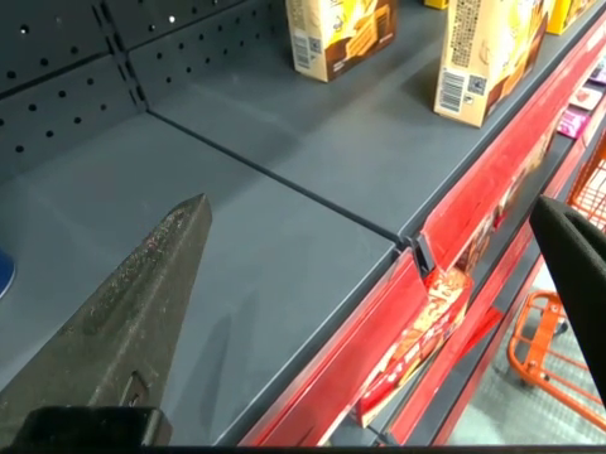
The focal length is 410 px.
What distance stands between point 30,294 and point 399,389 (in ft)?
1.408

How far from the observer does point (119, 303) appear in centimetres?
8.7

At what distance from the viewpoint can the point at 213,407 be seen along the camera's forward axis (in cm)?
21.0

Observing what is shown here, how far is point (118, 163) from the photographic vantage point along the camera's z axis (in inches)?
14.28

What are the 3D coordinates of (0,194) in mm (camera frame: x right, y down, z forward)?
(-236, -25, 343)

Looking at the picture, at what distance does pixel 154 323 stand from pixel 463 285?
509 millimetres

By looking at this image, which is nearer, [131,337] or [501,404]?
[131,337]

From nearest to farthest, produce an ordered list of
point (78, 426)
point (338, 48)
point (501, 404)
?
point (78, 426) < point (338, 48) < point (501, 404)

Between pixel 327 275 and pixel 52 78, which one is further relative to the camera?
pixel 52 78

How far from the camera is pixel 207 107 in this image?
1.336 ft

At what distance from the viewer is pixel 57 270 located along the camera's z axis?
0.288 metres

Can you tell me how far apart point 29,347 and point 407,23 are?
504 millimetres

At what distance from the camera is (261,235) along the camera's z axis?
0.943 ft

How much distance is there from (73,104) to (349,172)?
244 millimetres

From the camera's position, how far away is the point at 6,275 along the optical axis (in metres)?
0.282

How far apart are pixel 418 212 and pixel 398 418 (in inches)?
14.04

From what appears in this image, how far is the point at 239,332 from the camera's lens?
0.237 meters

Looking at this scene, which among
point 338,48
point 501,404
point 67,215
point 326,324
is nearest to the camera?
point 326,324

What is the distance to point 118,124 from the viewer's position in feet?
1.320

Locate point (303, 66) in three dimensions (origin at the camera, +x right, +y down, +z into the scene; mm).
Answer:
(2, -167, 431)

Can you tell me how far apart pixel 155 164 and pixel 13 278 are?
13.1 centimetres

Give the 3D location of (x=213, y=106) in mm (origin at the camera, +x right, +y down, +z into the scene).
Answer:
(-84, -116, 406)

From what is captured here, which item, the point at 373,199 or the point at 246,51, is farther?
the point at 246,51
